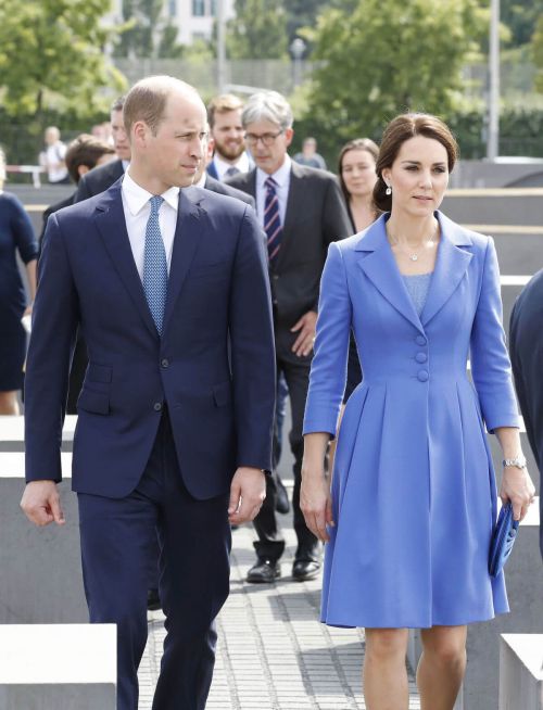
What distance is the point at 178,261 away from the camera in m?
7.10

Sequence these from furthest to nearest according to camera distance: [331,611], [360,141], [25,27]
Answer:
[25,27] > [360,141] > [331,611]

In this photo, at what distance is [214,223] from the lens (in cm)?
723

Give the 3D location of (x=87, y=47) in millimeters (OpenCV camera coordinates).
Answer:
(-5316, -8892, 70923)

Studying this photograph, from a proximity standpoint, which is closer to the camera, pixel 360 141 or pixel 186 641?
pixel 186 641

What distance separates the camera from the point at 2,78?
70.4 meters

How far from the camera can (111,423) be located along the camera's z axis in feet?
23.4

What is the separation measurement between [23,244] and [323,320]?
25.9 feet

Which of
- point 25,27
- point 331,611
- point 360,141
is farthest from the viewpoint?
point 25,27

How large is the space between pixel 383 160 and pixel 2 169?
7009mm

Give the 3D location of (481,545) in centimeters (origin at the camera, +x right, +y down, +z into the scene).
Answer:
(61, 55, 708)

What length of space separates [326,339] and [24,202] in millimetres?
35230

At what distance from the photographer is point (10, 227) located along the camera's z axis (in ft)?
48.5

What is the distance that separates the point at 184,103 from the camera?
279 inches

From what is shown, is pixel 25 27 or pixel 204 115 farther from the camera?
pixel 25 27

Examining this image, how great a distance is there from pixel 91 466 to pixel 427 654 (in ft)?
3.68

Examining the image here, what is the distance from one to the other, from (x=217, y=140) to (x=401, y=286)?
7.39 meters

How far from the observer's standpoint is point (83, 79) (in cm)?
7036

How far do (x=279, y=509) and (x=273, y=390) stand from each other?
6225 mm

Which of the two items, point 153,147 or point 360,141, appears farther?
point 360,141

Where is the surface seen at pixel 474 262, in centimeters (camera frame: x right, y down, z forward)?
(60, -27, 724)

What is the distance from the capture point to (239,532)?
13917 millimetres

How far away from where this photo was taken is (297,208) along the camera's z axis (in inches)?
463
